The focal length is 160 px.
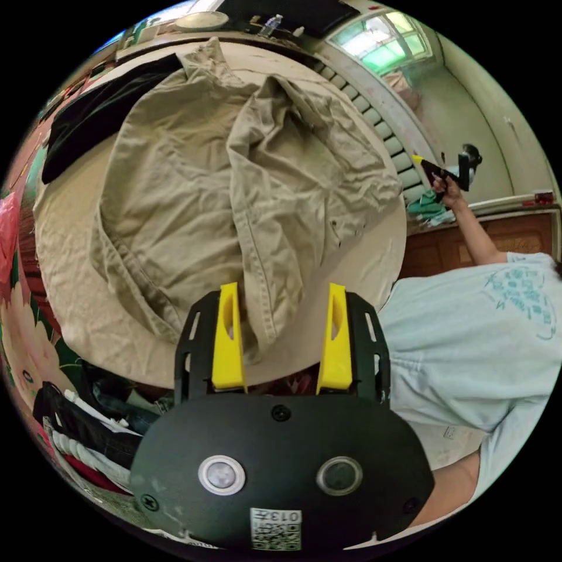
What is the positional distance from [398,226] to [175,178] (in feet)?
2.27

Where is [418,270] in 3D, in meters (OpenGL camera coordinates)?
(1.324, 0.141, -1.299)

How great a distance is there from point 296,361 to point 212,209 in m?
0.27

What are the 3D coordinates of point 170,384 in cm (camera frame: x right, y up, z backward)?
(-16.1, -14.0, -17.6)

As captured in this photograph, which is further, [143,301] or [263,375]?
[263,375]

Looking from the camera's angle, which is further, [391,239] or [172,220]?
[391,239]

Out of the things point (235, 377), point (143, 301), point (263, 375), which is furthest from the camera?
point (263, 375)

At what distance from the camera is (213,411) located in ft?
0.14

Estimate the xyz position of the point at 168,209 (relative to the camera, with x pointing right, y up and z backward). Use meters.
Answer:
(-0.153, 0.100, -0.173)

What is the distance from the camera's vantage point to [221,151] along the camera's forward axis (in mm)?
218

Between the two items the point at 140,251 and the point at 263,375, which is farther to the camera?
the point at 263,375

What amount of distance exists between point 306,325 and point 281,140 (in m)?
0.38

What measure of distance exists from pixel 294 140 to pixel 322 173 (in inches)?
3.98

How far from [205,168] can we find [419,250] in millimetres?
1779

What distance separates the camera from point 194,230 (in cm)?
18.4

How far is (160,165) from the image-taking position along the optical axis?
0.566 ft

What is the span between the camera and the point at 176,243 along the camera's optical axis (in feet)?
0.58

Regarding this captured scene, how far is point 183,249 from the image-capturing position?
179 mm

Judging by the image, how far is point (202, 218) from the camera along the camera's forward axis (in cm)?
18.7

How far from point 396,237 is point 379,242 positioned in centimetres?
14.4

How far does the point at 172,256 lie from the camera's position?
0.575ft

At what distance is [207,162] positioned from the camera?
0.21 metres

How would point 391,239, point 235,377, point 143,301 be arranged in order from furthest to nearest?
point 391,239 > point 143,301 > point 235,377
